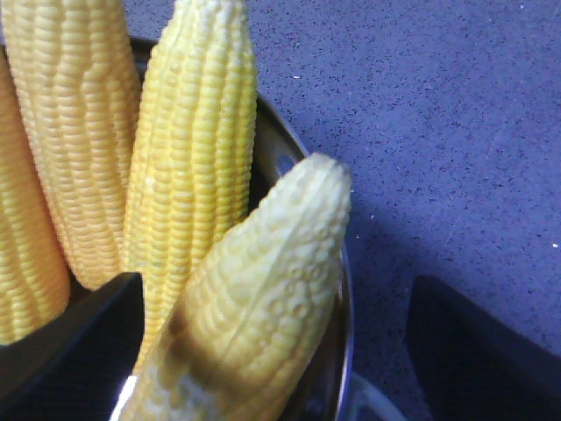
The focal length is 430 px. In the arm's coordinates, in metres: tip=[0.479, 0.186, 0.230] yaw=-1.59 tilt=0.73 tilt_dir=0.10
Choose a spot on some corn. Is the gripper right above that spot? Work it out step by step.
Corn: pixel (194, 146)
Going straight down, the gripper lands at: (283, 305)
Offset right in the picture ~ -0.034 m
Offset up in the picture ~ 0.056 m
Picture right, in the arm's axes = (cos(yaw), sin(yaw)) = (cos(-1.59), sin(-1.59)) = (-0.019, -1.000)
Picture up, in the arm's axes = (-sin(yaw), cos(yaw)) = (1.000, -0.019)
Move = offset right * picture right + offset up * picture up = -0.034 * (-0.019, -1.000) + 0.056 * (1.000, -0.019) = (0.057, 0.033) m
New position = tip + move = (0.479, 0.186) + (0.057, 0.033) = (0.536, 0.219) m
Length of the move = sqrt(0.057**2 + 0.033**2) = 0.066 m
Lined up (within 0.02 m)? 0.066 >= 0.02, so no
